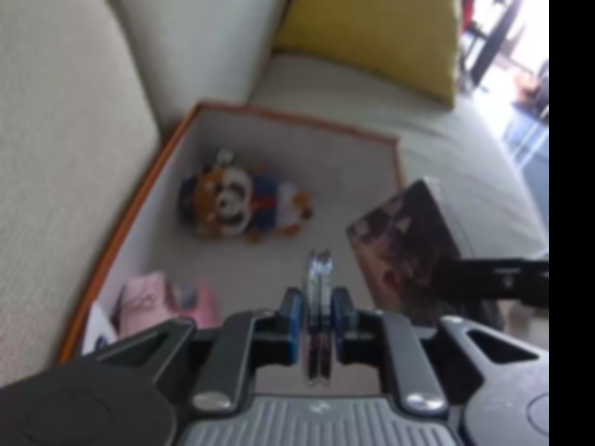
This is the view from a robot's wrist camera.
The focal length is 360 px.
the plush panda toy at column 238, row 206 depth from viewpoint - 357 mm.
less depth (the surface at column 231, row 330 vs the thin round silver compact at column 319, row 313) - The surface at column 231, row 330.
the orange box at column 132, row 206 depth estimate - 250 mm.
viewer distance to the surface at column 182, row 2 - 309 mm.
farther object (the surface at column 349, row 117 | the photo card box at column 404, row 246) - The surface at column 349, row 117.
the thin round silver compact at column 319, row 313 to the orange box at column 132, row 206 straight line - 178 mm.
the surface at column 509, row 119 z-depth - 2131 mm.
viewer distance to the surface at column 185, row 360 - 87 mm.
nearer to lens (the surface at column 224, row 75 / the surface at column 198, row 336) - The surface at column 198, row 336.
